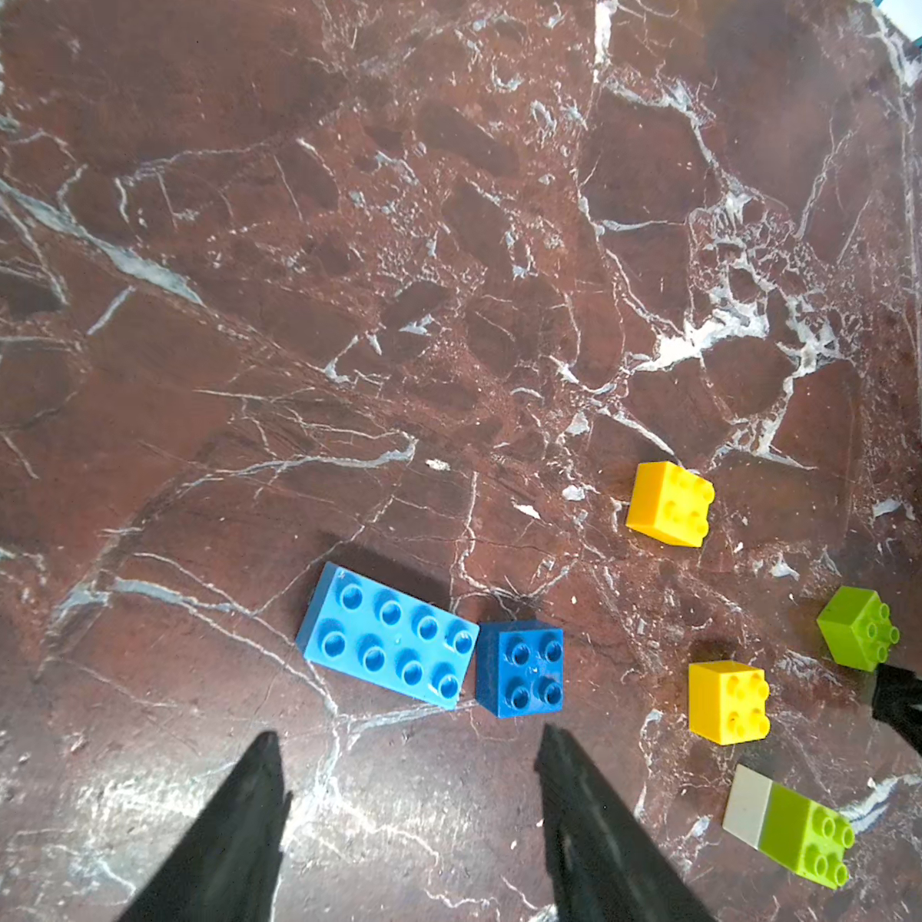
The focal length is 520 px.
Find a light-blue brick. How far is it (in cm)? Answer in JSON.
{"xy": [374, 631], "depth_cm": 18.9}
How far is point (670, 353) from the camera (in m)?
0.281
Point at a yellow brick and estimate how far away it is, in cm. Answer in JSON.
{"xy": [727, 686], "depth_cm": 25.5}
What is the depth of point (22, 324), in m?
0.171
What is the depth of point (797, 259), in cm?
32.9
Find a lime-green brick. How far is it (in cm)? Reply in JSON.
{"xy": [860, 635], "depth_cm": 29.9}
